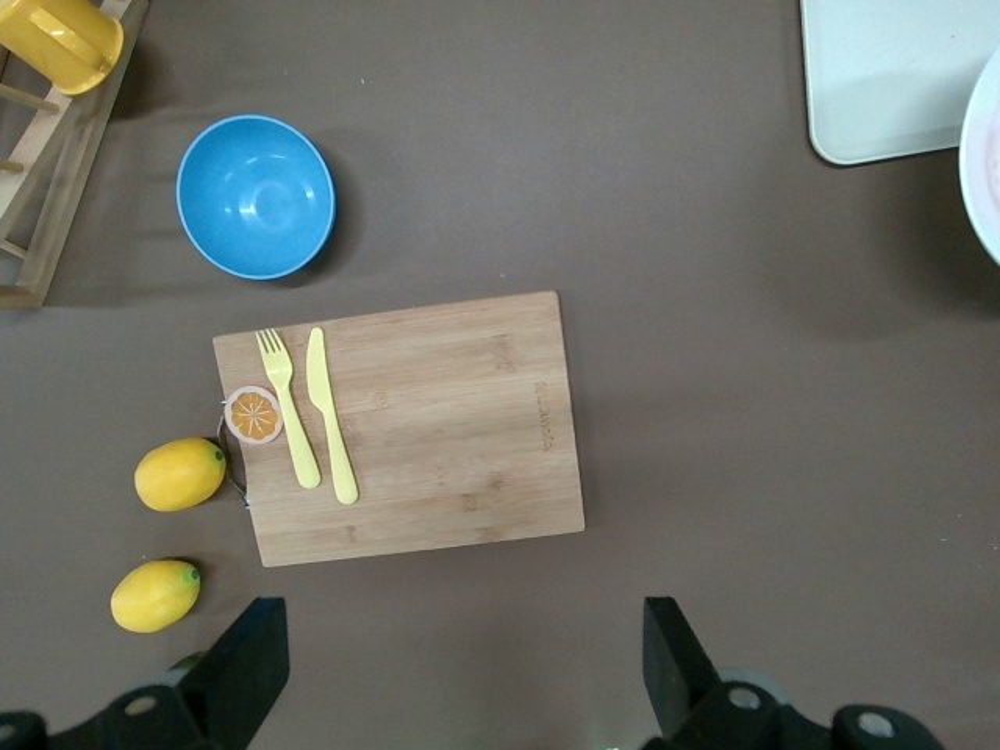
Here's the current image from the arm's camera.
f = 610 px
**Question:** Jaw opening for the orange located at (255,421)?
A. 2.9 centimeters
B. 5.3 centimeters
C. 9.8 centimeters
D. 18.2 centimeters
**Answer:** B

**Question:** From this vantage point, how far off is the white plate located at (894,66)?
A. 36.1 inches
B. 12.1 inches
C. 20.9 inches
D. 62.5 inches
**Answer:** C

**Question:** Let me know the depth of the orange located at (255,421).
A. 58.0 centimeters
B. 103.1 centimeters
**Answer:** A

